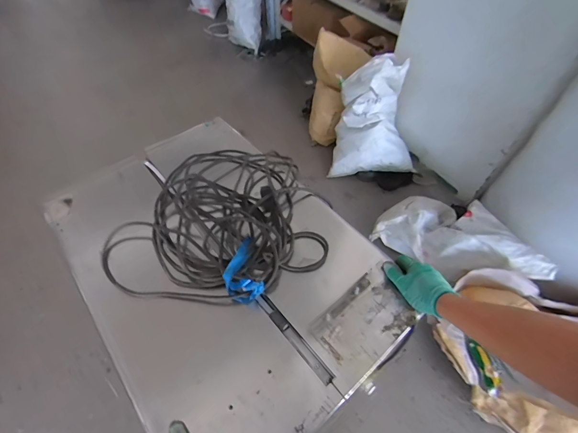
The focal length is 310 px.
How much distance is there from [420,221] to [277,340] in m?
1.055

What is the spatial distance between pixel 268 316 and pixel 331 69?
1451 mm

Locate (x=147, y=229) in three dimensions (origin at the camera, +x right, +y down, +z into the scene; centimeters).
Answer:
(-31.9, 3.0, 69.0)

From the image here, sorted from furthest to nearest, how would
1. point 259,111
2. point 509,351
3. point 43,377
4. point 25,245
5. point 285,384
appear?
point 259,111
point 25,245
point 43,377
point 285,384
point 509,351

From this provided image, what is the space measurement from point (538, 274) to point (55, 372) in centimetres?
182.2

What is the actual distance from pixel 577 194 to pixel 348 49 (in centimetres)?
113.1

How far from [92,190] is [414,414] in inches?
49.42

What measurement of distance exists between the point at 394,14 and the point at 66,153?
2.074m

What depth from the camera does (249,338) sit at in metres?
0.564

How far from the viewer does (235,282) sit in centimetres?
58.1

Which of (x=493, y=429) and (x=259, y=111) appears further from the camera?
(x=259, y=111)

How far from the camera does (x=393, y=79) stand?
145.2cm

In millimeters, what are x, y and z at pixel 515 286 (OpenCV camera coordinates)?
(821, 255, 1115)

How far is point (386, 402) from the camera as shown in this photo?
3.662 feet

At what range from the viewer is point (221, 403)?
501 mm

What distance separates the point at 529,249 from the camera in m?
1.119

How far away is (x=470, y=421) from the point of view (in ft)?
3.500

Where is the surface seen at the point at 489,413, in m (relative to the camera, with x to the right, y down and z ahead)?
(0.677, 0.665, 1.035)

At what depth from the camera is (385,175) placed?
170.1 cm

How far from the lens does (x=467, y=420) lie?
1068 mm

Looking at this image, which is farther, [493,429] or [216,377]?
[493,429]

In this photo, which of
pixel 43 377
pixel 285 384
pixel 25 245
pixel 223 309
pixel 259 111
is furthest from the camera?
pixel 259 111

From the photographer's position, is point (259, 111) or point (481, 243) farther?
point (259, 111)
